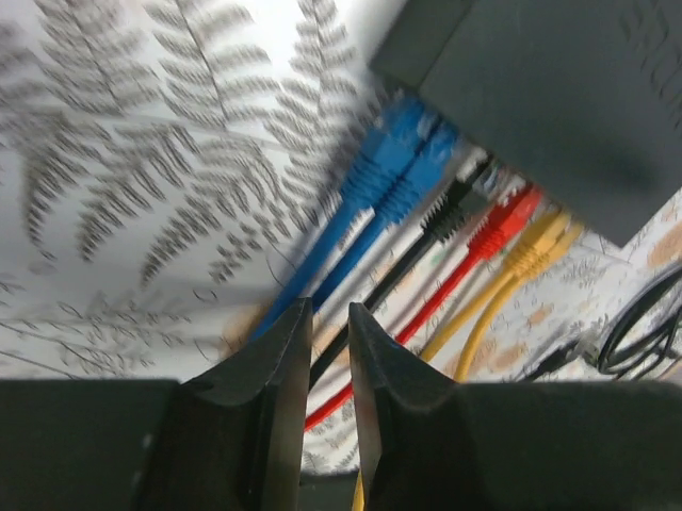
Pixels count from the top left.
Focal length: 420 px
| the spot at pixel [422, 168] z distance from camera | 123 mm |
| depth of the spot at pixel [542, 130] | 122 mm |
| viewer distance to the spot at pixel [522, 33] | 98 mm |
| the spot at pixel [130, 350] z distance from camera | 139 mm |
